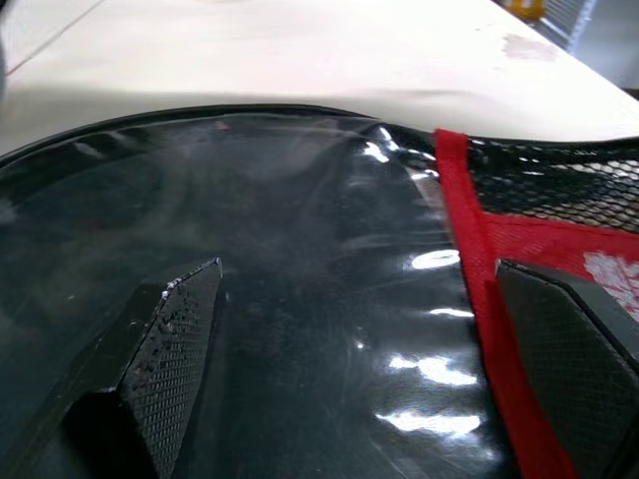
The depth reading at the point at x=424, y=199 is 13.2 centimetres.
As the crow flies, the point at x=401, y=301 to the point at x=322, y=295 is 2.1 centimetres.
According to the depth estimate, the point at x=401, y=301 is 10.7 centimetres from the camera.
